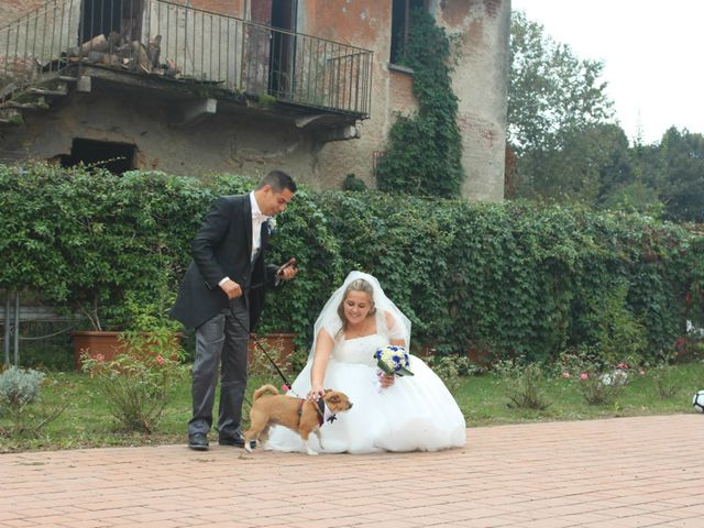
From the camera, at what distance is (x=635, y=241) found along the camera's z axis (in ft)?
60.2

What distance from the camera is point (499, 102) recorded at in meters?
24.4

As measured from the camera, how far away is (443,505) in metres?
5.57

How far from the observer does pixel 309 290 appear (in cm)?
1420

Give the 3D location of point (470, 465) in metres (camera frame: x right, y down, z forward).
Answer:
(0.82, 1.40, 7.19)

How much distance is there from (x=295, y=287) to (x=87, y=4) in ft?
25.1

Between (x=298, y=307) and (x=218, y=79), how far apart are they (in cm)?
638

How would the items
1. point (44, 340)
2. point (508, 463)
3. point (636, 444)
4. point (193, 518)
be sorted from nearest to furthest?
point (193, 518) < point (508, 463) < point (636, 444) < point (44, 340)

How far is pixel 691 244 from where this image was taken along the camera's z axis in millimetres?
19469

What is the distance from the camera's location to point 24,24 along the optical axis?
667 inches

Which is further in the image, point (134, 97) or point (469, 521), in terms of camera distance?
point (134, 97)

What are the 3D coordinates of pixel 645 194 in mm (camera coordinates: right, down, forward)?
(12627, -3009, 44719)

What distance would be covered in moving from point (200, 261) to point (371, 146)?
1445 cm

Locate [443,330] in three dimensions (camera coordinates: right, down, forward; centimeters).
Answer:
(138, 100, 1557)

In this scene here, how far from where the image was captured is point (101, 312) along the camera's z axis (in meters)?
12.8

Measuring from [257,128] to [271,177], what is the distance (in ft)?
40.2

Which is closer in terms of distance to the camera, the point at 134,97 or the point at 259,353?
the point at 259,353

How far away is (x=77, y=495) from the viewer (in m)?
5.49

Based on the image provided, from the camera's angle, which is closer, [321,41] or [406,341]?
[406,341]

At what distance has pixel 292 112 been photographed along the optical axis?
63.2 ft

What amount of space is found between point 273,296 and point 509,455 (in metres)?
6.69

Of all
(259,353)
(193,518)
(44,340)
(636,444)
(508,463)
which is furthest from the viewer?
(44,340)

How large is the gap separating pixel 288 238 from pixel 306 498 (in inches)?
337
